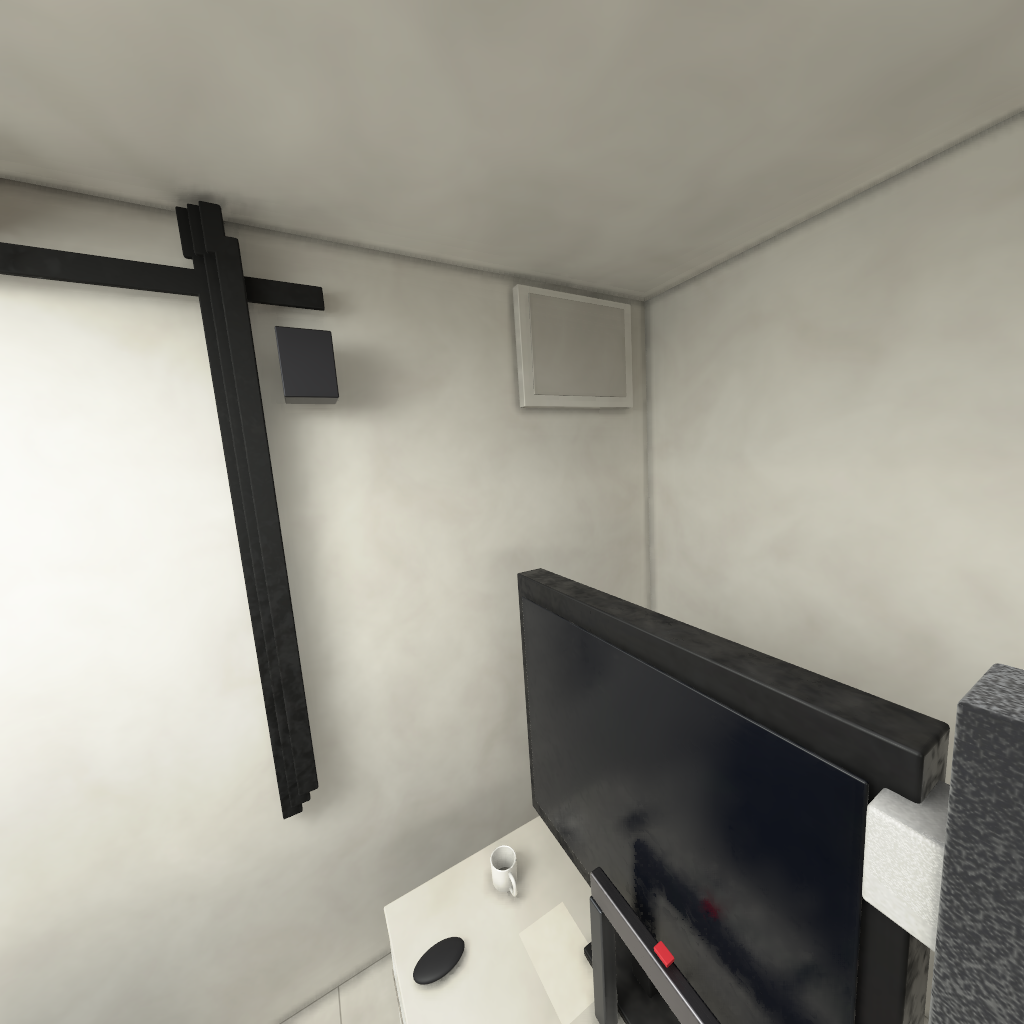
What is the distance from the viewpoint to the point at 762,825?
568mm

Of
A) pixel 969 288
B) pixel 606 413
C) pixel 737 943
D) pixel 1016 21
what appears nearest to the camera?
pixel 737 943

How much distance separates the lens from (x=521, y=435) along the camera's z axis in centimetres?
172.8

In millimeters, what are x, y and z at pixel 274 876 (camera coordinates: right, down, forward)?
(-856, 1314, 1388)

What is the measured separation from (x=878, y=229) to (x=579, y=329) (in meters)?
1.011

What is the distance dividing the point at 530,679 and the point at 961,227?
1762 millimetres

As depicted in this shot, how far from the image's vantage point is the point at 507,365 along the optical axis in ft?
5.468

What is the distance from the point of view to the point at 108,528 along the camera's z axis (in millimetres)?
1103

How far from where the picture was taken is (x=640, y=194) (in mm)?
1178

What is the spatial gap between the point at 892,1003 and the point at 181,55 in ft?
5.910

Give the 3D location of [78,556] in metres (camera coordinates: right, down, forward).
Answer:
(-1.214, 0.125, 1.078)

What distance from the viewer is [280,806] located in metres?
1.379

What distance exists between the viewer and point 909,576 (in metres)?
1.249

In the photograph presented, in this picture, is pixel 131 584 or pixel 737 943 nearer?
pixel 737 943

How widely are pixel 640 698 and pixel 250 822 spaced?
147.9 centimetres

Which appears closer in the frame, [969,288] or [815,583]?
[969,288]

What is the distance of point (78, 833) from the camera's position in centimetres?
112.6

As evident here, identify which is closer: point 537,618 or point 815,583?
point 537,618

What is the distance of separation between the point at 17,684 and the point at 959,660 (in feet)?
8.871

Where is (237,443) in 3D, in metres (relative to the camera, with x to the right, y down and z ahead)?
(-0.823, -0.205, 1.154)

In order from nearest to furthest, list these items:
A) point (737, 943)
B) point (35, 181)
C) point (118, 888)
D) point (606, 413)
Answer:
1. point (737, 943)
2. point (35, 181)
3. point (118, 888)
4. point (606, 413)

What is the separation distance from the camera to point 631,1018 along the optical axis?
2.867 feet

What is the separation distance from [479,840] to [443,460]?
1.763 metres
